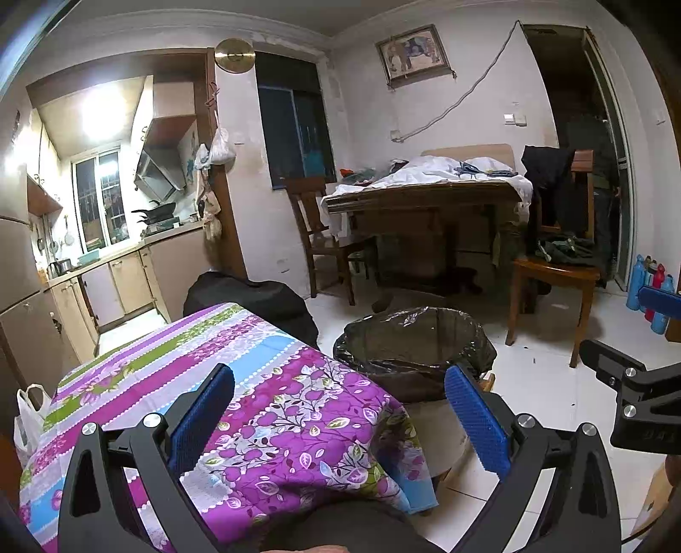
Input: Depth of pixel (295,312) from the viewer? Roughly is fine. Tell me briefly.
Output: The depth of pixel (295,312) is 5 ft.
Input: Could you figure out which of pixel (323,296) and pixel (149,389) is farther away? Tell me briefly.
Output: Of pixel (323,296) and pixel (149,389), the more distant from the viewpoint is pixel (323,296).
Input: I'd like the distance from the camera to pixel (316,346). Roughly is fine. Tell me briefly.
Output: The range from the camera to pixel (316,346) is 4 ft.
Input: How far is pixel (536,260) away from pixel (149,389)? Roughly is fine. Tell me briefly.
Output: The Euclidean distance from pixel (536,260) to pixel (149,389) measures 4 ft.
Input: Depth difference? pixel (257,264) vs. pixel (536,260). Roughly is fine. Tell me briefly.
Output: The camera's distance to pixel (257,264) is greater than its distance to pixel (536,260) by 3 ft.
